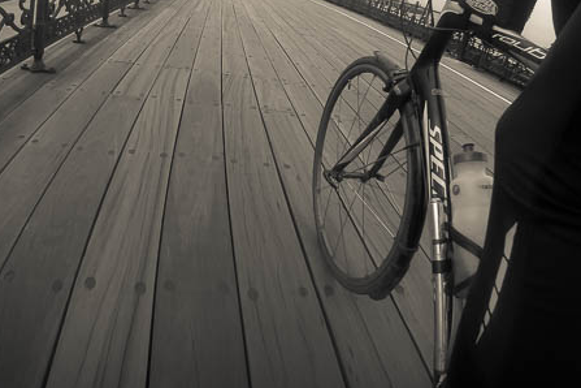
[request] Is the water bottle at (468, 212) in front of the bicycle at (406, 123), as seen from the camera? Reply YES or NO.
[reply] YES
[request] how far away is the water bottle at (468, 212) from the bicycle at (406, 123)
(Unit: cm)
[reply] 18.2cm
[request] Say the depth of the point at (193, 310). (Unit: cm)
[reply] 79.1cm
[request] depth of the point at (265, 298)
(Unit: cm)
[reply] 84.3cm
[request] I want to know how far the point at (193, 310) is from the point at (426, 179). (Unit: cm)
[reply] 43.4cm
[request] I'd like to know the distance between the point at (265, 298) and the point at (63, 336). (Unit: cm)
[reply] 32.0cm
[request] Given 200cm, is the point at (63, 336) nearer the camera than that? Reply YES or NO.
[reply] YES
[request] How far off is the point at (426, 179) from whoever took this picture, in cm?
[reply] 67.1cm
